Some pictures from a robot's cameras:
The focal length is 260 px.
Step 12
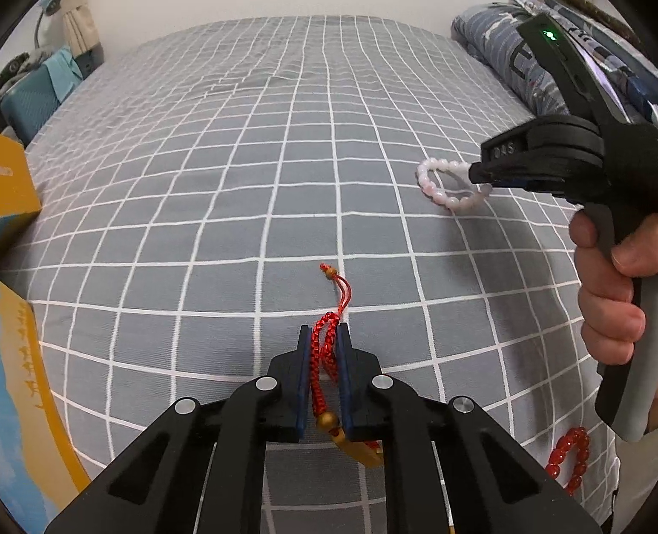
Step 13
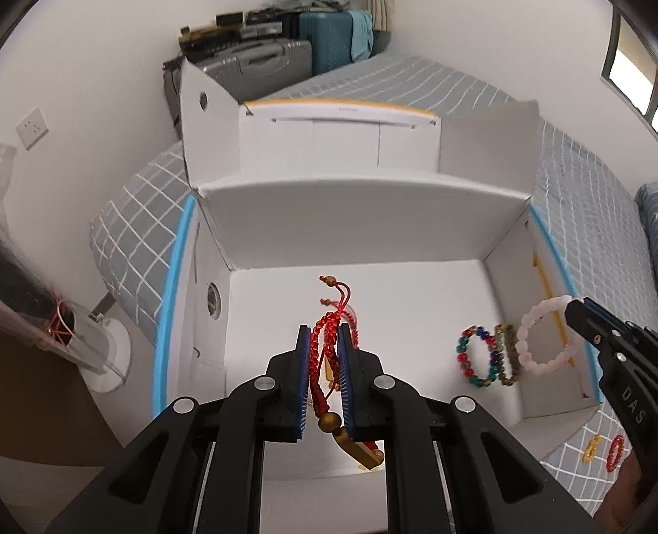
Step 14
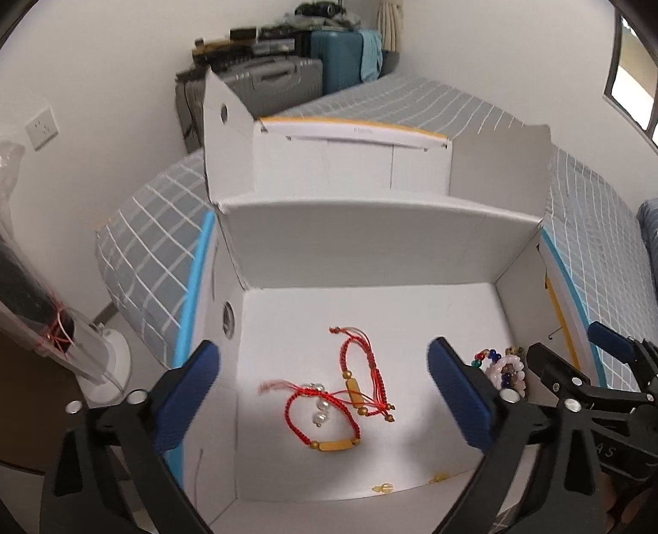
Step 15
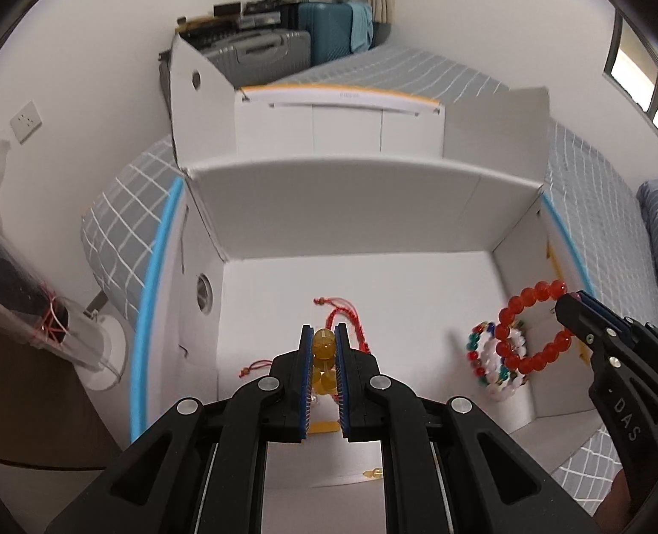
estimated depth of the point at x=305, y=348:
10 cm.
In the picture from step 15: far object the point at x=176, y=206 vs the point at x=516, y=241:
The point at x=516, y=241.
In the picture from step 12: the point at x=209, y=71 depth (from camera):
39 cm.
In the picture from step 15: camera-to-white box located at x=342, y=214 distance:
22 cm.
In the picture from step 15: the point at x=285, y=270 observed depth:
26 cm.
